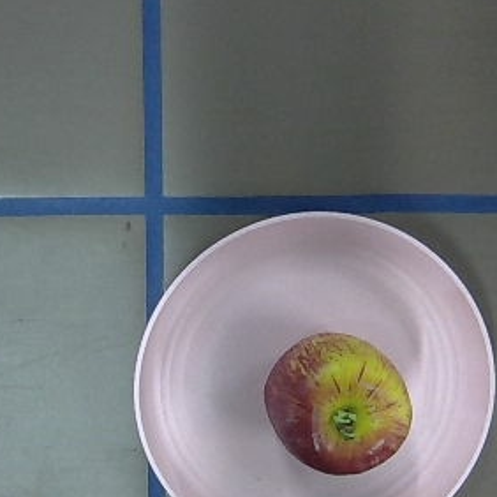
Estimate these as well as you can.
Q1. Need the farther of the apple and the plate from the camera. Answer in a sentence.
A1. For the apple versus the plate, the deeper object is the plate.

Q2. Find the true width of the apple. (in cm) Answer in a sentence.
A2. A grasp on the apple requires a jaw opening of about 6.8 centimetres.

